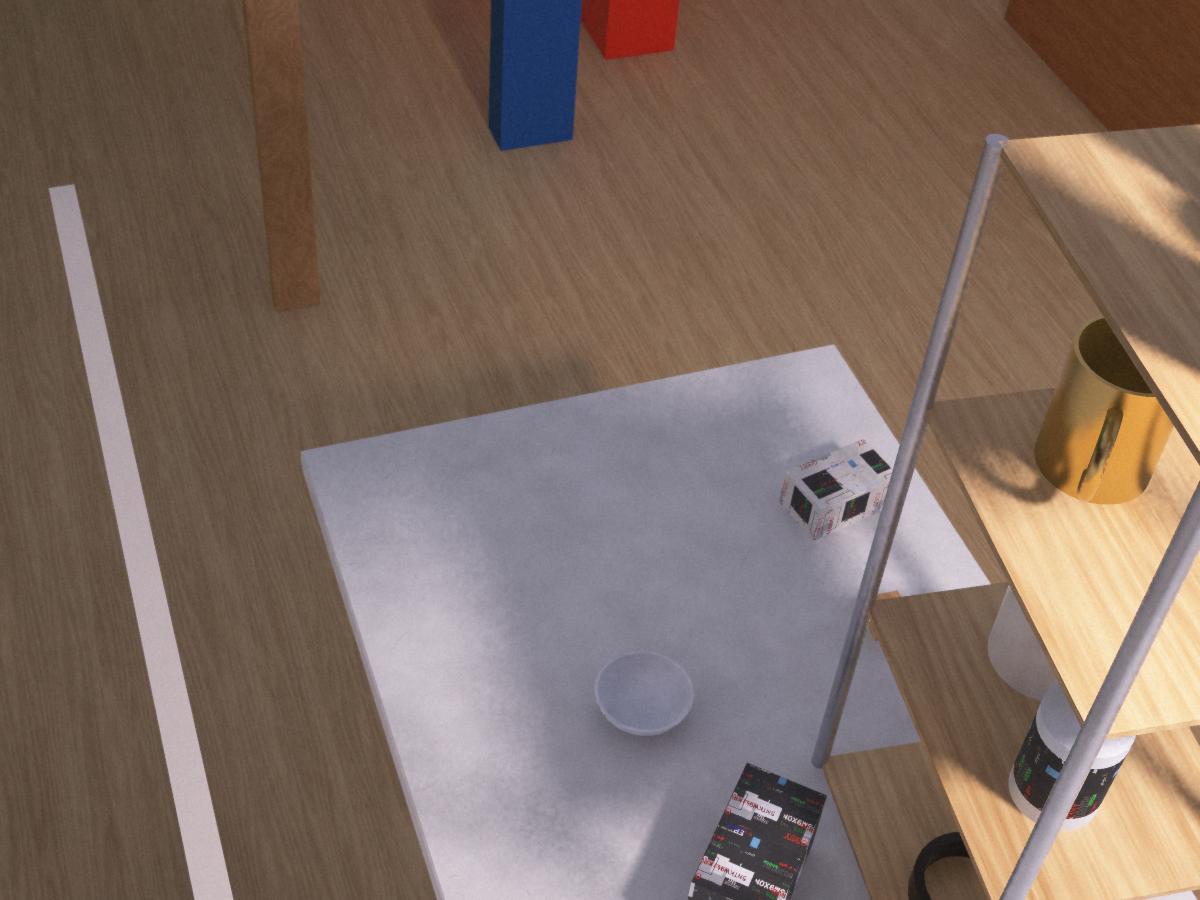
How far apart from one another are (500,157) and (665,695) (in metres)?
1.749

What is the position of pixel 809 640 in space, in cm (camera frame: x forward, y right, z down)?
(149.4, 19.0, 17.3)

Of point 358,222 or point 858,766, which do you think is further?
point 358,222

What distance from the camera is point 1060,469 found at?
1.041 meters

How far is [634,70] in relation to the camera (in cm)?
322.5

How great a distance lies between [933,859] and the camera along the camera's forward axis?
1.330m

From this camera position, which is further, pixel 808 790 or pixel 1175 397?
pixel 808 790

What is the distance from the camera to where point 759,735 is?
141.9 centimetres

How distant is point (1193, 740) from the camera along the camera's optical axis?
117.9 centimetres

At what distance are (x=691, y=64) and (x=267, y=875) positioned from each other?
6.214 ft

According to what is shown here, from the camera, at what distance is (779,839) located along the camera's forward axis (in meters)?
1.260

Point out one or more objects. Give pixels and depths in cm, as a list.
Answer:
- mug [1101,422]: 99.9 cm
- bowl [643,692]: 143.7 cm

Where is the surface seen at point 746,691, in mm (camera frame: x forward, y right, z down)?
(1450, 129, 212)

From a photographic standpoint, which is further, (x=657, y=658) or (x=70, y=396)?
(x=70, y=396)

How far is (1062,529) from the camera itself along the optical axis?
102.6 cm

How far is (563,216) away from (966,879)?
1.772 meters

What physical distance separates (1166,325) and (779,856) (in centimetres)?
57.3

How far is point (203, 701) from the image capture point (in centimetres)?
213.7
